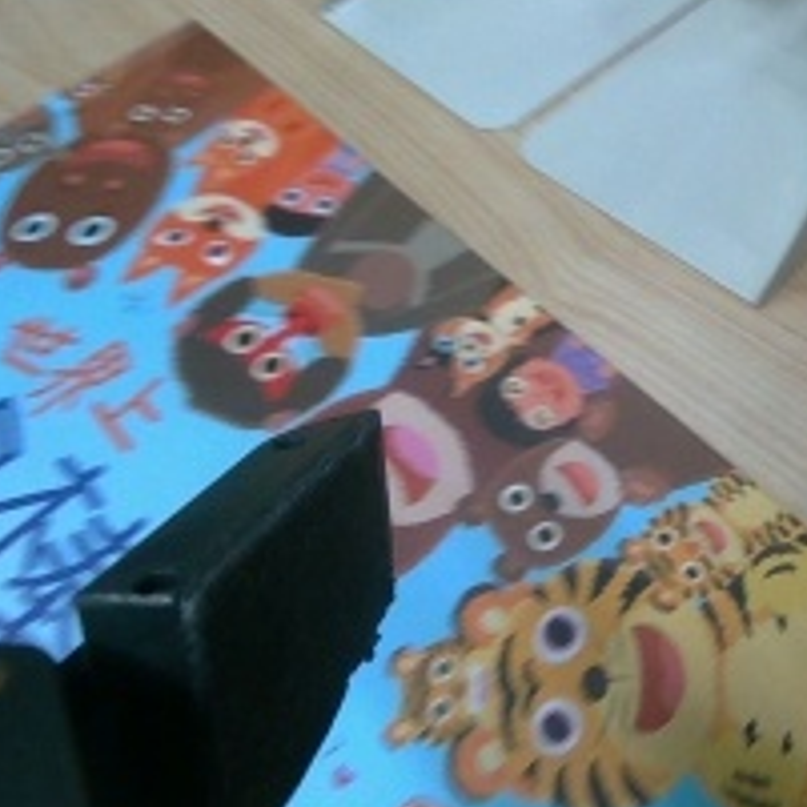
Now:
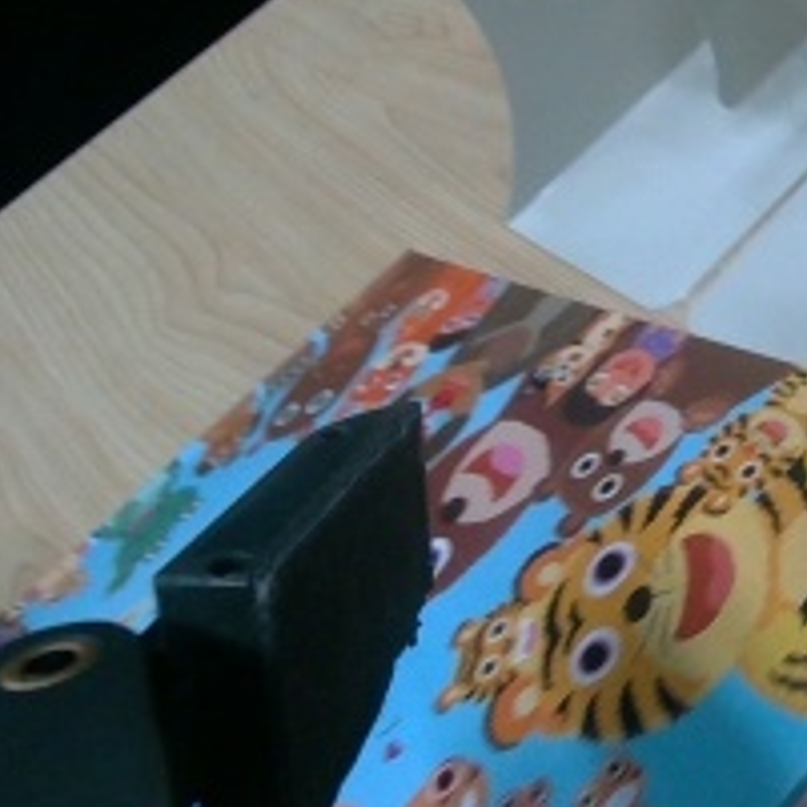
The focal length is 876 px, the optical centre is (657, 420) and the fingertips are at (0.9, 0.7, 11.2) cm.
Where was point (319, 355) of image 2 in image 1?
[65, 139]
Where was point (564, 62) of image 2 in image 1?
out of view
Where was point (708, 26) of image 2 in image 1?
out of view
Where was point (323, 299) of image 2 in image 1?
[70, 64]
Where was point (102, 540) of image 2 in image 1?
out of view
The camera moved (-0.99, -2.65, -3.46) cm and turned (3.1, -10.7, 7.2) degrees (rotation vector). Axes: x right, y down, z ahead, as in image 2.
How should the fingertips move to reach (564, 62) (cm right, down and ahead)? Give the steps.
In image 1: out of view, so can't triangulate
Depth: about 30.8 cm
Right of the camera = (x - centre x) * depth / focal length = (564 - 657) * 30.8 / 876 = -3.3 cm
Down from the camera = (y - centre y) * depth / focal length = (62 - 420) * 30.8 / 876 = -12.6 cm
From the fingertips = (right, down, depth) - fingertips = (-3.3, -12.6, 30.8) - (0.9, 0.7, 11.2) = (-4.2, -13.3, 19.6) cm
Between the fingers? no
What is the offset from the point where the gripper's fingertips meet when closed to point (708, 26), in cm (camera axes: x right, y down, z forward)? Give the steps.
In image 1: out of view, so can't triangulate
Depth: about 26.2 cm
Right of the camera = (x - centre x) * depth / focal length = (708 - 657) * 26.2 / 876 = 1.5 cm
Down from the camera = (y - centre y) * depth / focal length = (26 - 420) * 26.2 / 876 = -11.8 cm
From the fingertips = (right, down, depth) - fingertips = (1.5, -11.8, 26.2) - (0.9, 0.7, 11.2) = (0.6, -12.5, 15.0) cm
Between the fingers? no
